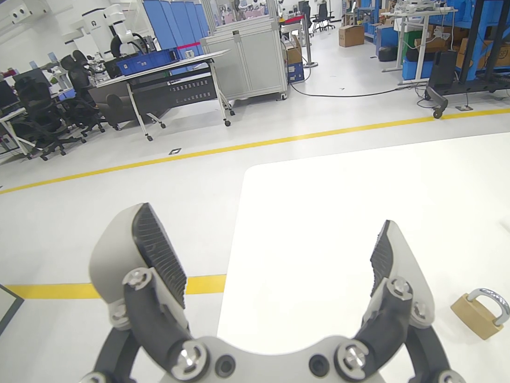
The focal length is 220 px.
- Exceeds 7.6cm in width: the padlock?
- No
